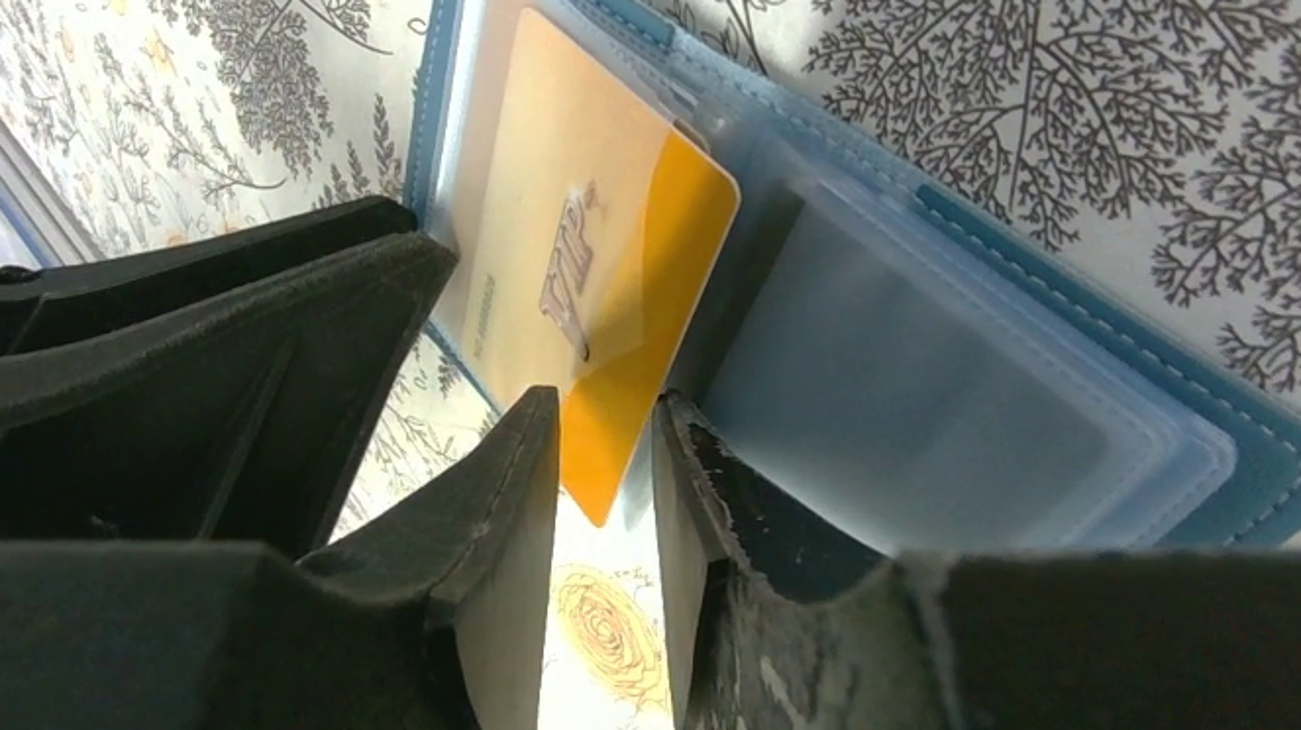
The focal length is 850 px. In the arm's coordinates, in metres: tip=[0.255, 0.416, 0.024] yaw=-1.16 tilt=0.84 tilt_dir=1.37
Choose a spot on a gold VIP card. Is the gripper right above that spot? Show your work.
Gold VIP card: at (593, 207)
Where the gripper would land: (619, 401)
Gap right in the picture ≈ -0.007 m
Gap up in the picture ≈ 0.034 m
Picture right, in the arm's axes = (cos(yaw), sin(yaw)) = (cos(-1.16), sin(-1.16)) = (0.399, -0.917)
Picture up, in the arm's axes = (-sin(yaw), cos(yaw)) = (0.917, 0.399)
Move = gap right · picture right + gap up · picture up = -0.007 · (0.399, -0.917) + 0.034 · (0.917, 0.399) = (0.028, 0.020) m
Goal = tip + move = (0.255, 0.416) + (0.028, 0.020) = (0.283, 0.436) m
Length of the move = √(0.028² + 0.020²) = 0.034 m
Lined up (within 0.02 m)? 0.034 ≥ 0.02, so no
